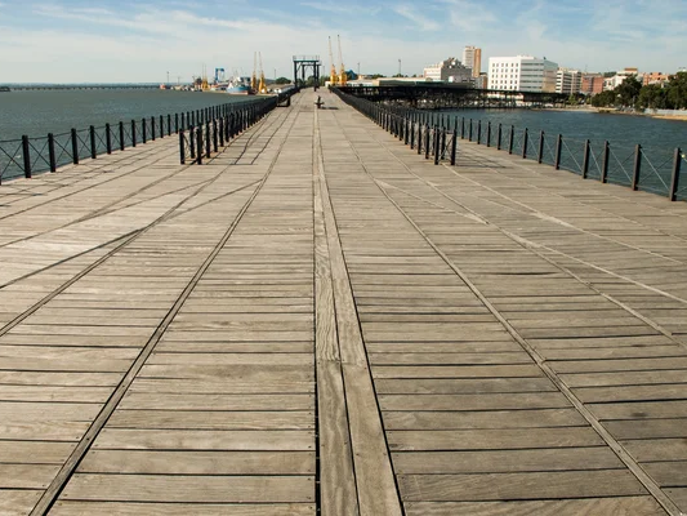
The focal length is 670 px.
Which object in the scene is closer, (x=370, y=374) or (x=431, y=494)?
(x=431, y=494)

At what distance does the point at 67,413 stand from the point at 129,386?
1.67 feet

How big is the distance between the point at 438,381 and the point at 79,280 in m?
4.53

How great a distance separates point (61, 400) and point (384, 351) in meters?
2.54

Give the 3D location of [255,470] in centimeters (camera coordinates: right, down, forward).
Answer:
(-51, 122, 384)

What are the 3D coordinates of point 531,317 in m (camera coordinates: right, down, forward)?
(1.85, 0.59, 6.54)

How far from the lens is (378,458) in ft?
13.1

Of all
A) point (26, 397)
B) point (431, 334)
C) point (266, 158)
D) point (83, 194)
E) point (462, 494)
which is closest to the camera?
point (462, 494)

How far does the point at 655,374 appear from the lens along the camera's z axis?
5.25 m

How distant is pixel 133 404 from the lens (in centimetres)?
460

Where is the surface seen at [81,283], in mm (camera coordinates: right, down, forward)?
(-2937, 282, 7434)

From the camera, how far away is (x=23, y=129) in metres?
68.6

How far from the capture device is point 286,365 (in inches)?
208

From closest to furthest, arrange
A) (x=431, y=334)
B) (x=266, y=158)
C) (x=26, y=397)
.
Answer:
(x=26, y=397), (x=431, y=334), (x=266, y=158)

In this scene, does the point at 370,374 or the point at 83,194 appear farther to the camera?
the point at 83,194

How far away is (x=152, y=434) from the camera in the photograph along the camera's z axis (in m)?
4.21

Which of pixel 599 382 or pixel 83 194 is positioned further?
pixel 83 194

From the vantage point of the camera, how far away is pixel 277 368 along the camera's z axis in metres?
5.23

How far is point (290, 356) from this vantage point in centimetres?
546

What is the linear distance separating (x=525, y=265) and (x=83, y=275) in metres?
5.45

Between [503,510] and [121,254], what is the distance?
21.7 ft

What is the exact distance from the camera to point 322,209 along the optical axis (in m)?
12.2

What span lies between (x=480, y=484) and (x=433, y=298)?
11.4ft
